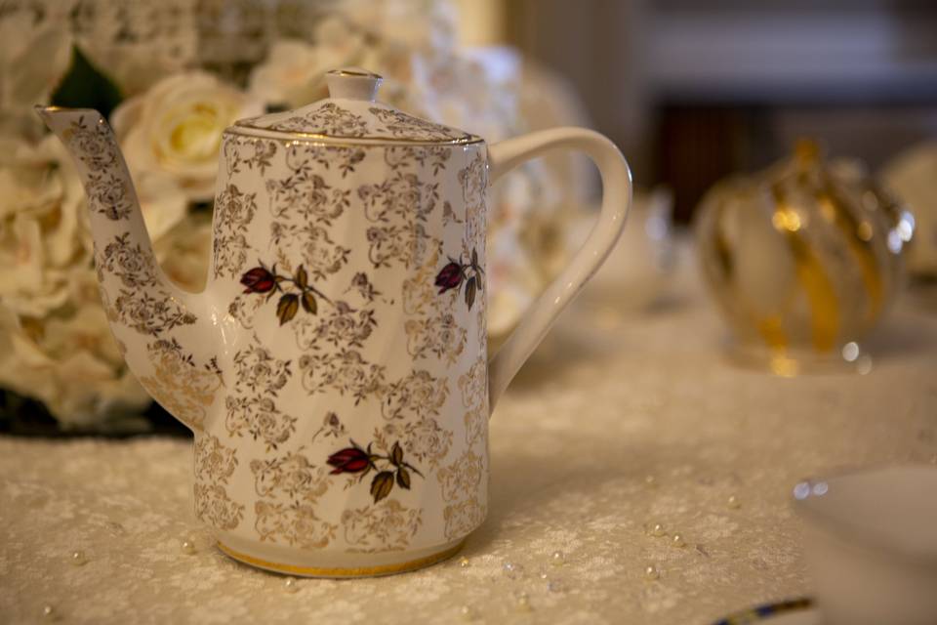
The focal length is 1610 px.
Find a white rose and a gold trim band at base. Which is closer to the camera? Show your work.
White rose: at (180, 130), depth ≈ 72.8 cm
Gold trim band at base: at (343, 570), depth ≈ 57.9 cm
Comparison: 57.9 < 72.8
Closer: gold trim band at base
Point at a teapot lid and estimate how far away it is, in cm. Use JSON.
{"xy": [355, 116], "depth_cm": 57.3}
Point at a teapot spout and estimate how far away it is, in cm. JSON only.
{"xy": [132, 265], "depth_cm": 58.0}
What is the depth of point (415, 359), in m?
0.574
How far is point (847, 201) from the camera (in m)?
0.894
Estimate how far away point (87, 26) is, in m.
0.756
